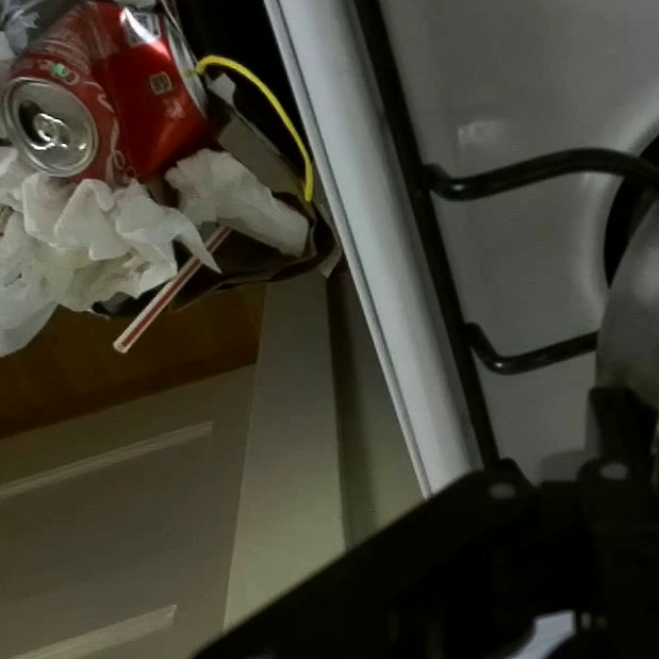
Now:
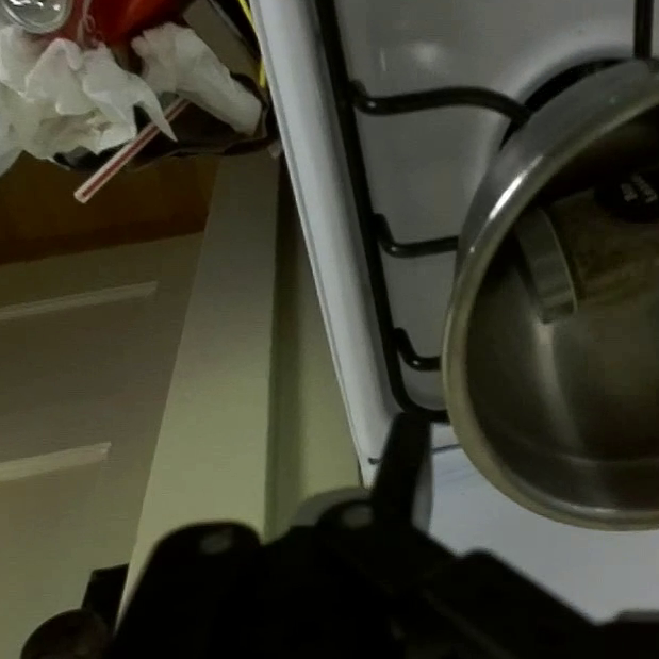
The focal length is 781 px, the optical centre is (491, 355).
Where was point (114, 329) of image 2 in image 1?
[172, 476]
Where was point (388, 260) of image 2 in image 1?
[488, 374]
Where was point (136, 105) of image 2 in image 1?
[175, 240]
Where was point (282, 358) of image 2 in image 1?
[353, 492]
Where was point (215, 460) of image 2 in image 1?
hidden
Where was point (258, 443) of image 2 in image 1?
hidden
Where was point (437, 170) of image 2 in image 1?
[535, 261]
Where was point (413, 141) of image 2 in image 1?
[504, 228]
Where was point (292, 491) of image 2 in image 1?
hidden
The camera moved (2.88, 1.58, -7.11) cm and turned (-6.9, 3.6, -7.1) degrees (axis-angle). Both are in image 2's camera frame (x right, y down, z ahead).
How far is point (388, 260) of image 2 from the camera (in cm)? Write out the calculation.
Match in image 1: (488, 374)
Lens distortion: small
Without the rotation = (488, 374) rotated by (6.9, -3.6, 7.1) degrees = (442, 276)
Shift in x = 442 - 388 = 54 px
Pixels from centre = 442 - 491 = -49 px
Depth = (focal length · move right - pixels from centre · move ahead) / shift = (781 · 2.88 - (-49) · (-7.11)) / 54 = (2249.28 - 348.39) / 54 = 1900.89 / 54 = 35.2 cm
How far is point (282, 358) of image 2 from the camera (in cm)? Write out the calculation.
Match in image 1: (353, 492)
Lens distortion: small
Without the rotation = (353, 492) rotated by (6.9, -3.6, 7.1) degrees = (294, 377)
Shift in y = 377 - 358 = 19 px
Pixels from centre = 377 - 355 = 22 px
Depth = (focal length · move down - pixels from centre · move ahead) / shift = (781 · 1.58 - 22 · (-7.11)) / 19 = (1233.98 - (-156.42)) / 19 = 1390.4 / 19 = 73.2 cm
